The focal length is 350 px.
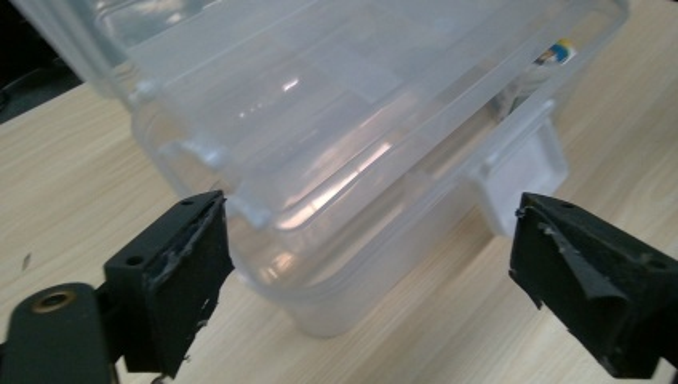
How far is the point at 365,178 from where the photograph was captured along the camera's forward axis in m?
0.304

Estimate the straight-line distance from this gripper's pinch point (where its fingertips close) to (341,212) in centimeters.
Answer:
17.3

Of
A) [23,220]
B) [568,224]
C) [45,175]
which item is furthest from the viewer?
[45,175]

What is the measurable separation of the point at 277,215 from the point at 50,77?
188.1 centimetres

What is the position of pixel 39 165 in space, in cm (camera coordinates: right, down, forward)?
(-31.1, -2.8, 35.6)

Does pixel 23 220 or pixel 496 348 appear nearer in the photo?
pixel 496 348

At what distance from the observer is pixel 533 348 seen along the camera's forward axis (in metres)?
0.215

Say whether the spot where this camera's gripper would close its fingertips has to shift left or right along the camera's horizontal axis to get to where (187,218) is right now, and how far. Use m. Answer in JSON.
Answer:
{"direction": "left", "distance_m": 0.044}

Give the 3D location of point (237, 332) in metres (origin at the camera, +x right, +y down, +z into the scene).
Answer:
(-0.071, 0.098, 0.242)

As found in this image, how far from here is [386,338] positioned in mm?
230

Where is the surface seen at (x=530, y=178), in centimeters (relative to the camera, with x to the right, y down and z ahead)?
(12.1, -0.9, 21.9)

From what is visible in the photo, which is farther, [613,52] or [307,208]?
[613,52]

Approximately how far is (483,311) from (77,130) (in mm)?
442

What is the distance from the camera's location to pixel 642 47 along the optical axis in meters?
0.371

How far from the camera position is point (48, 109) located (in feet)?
1.346

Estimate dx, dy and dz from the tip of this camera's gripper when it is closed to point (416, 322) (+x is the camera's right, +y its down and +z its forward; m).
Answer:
(0.043, 0.080, 0.120)

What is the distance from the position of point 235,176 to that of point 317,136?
86mm

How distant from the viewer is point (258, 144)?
33.9 cm

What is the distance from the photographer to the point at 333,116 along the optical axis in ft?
1.154

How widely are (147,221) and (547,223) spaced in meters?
0.310

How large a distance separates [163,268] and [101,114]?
41.8cm

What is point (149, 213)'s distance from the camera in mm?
307

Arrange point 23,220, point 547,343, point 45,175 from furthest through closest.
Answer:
point 45,175 → point 23,220 → point 547,343

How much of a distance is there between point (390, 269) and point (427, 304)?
1.35 inches

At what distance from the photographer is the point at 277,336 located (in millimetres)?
238

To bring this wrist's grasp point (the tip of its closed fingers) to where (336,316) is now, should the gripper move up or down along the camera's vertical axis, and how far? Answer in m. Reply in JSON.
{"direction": "down", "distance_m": 0.075}

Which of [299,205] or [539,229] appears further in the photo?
[299,205]
